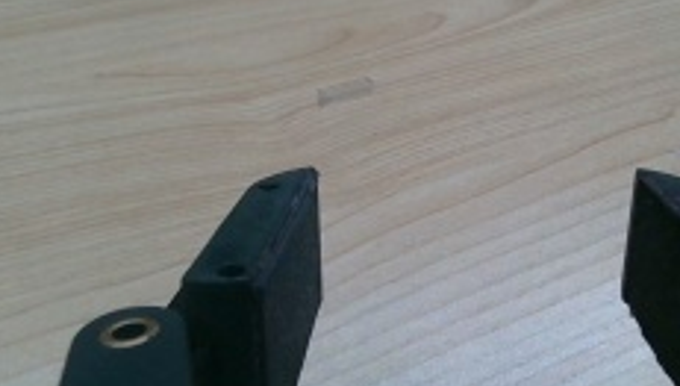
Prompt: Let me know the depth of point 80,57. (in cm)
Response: It's 24.9 centimeters away.

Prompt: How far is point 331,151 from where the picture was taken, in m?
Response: Estimated at 0.212 meters.

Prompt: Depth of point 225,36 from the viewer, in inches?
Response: I'd say 10.3 inches.

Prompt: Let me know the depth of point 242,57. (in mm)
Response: Point 242,57 sits about 251 millimeters away.

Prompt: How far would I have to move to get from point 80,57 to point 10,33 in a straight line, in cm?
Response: About 3.4 centimeters apart.

